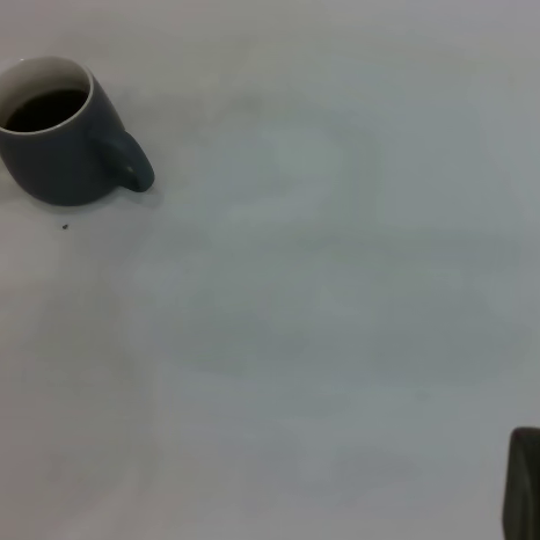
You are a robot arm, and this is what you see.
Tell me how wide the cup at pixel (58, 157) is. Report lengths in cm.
9.8 centimeters.
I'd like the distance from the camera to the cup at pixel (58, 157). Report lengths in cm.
52.6 centimeters.
